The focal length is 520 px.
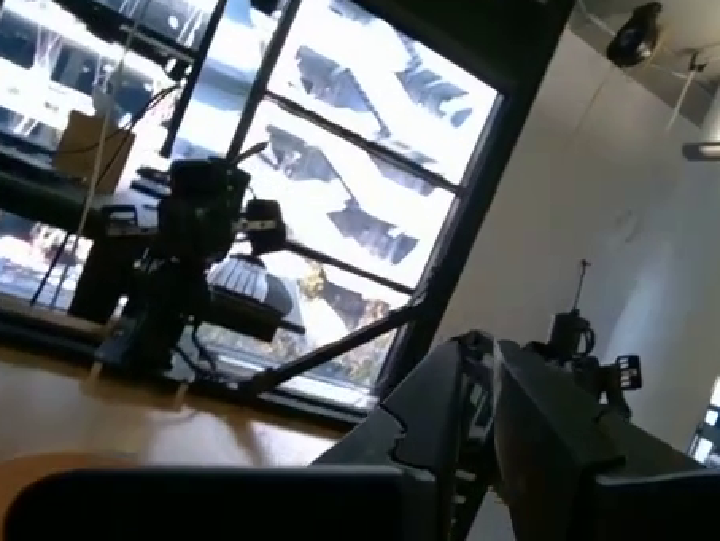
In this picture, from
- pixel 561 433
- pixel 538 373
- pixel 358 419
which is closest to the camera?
pixel 561 433

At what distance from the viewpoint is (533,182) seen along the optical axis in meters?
3.403

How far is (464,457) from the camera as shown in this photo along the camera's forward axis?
90.3 cm

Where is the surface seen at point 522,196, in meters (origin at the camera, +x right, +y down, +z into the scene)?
(1.110, -0.505, 3.410)

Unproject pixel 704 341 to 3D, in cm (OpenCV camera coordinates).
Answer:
(255.8, 52.5, 351.1)

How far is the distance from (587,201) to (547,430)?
148.24 inches

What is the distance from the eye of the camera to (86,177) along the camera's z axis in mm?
1168

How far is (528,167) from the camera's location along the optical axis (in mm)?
3391

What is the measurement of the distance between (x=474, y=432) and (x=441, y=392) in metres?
0.935

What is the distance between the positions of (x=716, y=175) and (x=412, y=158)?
2389 millimetres

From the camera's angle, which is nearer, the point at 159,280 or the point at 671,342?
the point at 159,280

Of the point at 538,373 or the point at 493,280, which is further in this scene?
the point at 493,280

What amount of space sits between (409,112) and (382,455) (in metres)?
2.858

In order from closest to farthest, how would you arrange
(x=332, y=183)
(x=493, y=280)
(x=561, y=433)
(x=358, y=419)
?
(x=561, y=433) < (x=358, y=419) < (x=332, y=183) < (x=493, y=280)

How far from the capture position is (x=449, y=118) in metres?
2.802

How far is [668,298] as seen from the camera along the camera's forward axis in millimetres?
3494

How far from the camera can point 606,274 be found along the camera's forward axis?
3506mm

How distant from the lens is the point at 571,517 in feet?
0.188

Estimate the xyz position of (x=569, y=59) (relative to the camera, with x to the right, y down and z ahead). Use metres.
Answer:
(1.426, -1.434, 3.346)

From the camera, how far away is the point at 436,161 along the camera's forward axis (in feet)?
9.328

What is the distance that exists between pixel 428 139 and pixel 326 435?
229.0 cm

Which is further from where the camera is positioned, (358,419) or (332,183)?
(332,183)

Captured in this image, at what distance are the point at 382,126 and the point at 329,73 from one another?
373 millimetres
